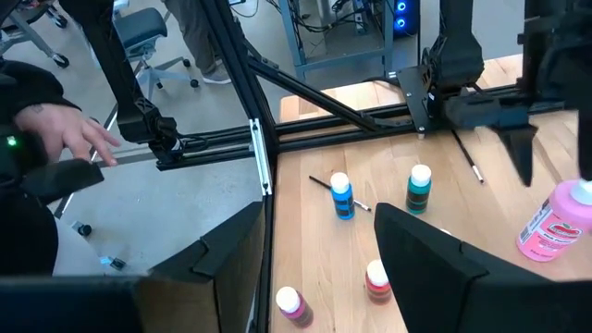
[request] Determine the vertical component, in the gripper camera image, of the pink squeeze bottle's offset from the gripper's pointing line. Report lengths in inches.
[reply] In the end effector frame, the vertical misalignment between the approach axis and the pink squeeze bottle is 5.0 inches down.
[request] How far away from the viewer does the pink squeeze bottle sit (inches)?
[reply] The pink squeeze bottle is at a depth of 13.5 inches.
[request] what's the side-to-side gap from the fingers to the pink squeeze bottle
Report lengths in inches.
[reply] Centering the tool tip on the pink squeeze bottle calls for a sideways translation of 11.6 inches to the right.
